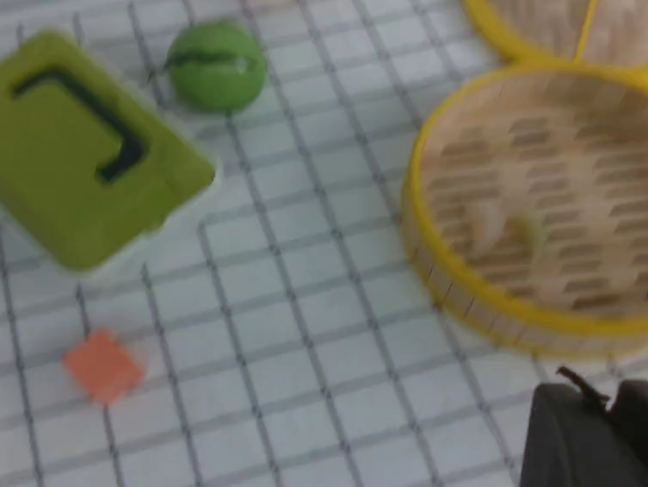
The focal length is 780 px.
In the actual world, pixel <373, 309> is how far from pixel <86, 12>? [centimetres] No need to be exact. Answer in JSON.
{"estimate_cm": 37}
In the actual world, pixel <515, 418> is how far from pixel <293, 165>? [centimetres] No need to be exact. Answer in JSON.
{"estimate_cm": 25}
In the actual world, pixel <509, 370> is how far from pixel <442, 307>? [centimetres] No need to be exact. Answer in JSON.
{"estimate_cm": 6}
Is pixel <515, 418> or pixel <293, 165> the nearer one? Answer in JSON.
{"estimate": "pixel <515, 418>"}
